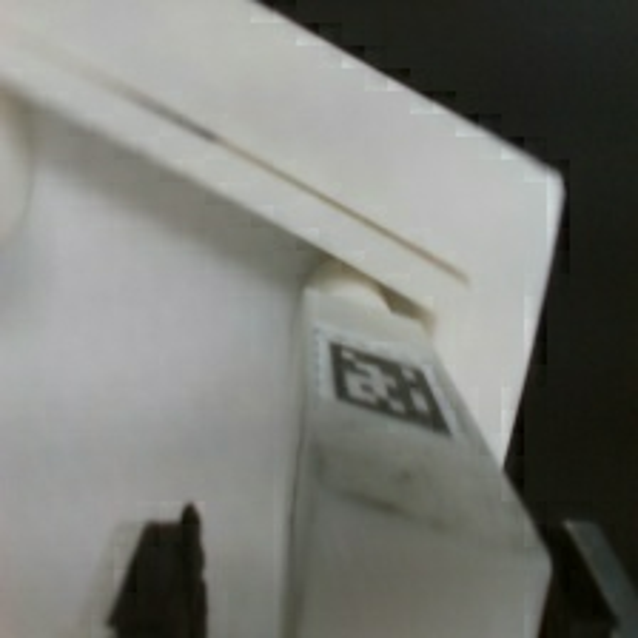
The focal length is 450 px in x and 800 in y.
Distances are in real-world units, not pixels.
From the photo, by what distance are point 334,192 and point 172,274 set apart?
58mm

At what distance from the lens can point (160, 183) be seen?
0.455 ft

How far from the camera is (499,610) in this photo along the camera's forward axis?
6.5cm

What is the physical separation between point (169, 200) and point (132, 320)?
0.025m

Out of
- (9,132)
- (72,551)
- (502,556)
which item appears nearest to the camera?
(502,556)

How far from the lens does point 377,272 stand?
0.119 m

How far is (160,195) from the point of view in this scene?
0.139 metres

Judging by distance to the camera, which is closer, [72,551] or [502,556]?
[502,556]

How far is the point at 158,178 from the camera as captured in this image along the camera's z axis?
0.138m

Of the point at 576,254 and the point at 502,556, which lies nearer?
the point at 502,556

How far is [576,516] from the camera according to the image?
6.42 inches

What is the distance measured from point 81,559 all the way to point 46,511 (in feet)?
0.047

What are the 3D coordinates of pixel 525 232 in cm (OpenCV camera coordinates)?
(5.3, -1.2, 11.9)

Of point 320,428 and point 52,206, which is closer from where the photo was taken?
point 320,428

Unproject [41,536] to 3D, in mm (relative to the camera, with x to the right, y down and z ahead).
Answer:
(-96, 42, 153)

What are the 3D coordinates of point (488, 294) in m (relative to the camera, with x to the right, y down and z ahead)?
(0.044, -0.003, 0.121)

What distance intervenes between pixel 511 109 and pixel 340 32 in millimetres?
56

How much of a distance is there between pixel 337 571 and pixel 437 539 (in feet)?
0.046

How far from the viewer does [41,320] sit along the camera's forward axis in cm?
14.3

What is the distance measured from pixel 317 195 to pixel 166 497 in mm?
82

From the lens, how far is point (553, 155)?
145 millimetres

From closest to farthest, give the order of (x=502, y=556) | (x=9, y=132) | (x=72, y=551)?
(x=502, y=556)
(x=9, y=132)
(x=72, y=551)

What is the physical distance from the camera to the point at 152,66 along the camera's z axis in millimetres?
109
